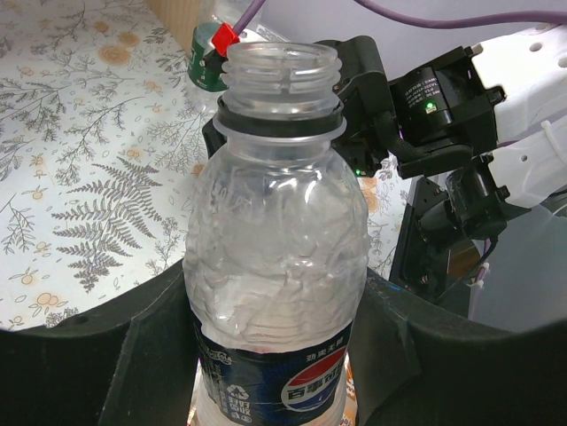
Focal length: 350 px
What depth does the camera see the point at (209, 65) at?
a. 286 millimetres
b. 143 millimetres
c. 72 millimetres
=> a.
i need the depth for the point at (526, 287)
a. 269 millimetres
b. 1124 millimetres
c. 2300 millimetres
d. 550 millimetres
=> d.
Give me the range from the camera to the point at (176, 105).
a. 286 millimetres
b. 466 millimetres
=> b.
What distance separates the point at (205, 130) from the camera?
a. 1070 millimetres
b. 1986 millimetres
c. 311 millimetres
d. 577 millimetres
=> c.
What's the camera's distance to the point at (303, 339)?
a. 139 millimetres
b. 57 millimetres
c. 89 millimetres
=> c.
Distance of the point at (359, 313) from the lens?
a. 169 millimetres
b. 104 millimetres
=> b.
